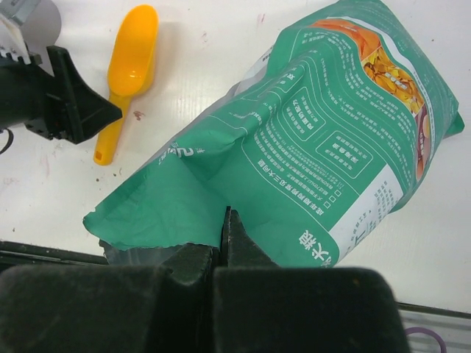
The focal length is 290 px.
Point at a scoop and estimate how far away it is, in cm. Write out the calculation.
Position in the image: (131, 68)
Opposite edges: (108, 82), (147, 89)
Apparent span = sqrt((147 - 108)^2 + (89 - 82)^2) = 40 px
Actual span: about 5.2 cm
Distance = focal length * actual span / apparent span = 290 * 5.2 / 40 = 37.7 cm
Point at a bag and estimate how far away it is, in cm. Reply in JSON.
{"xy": [318, 146], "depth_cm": 17.4}
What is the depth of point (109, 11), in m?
0.421
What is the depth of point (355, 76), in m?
0.199
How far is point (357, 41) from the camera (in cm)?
20.5
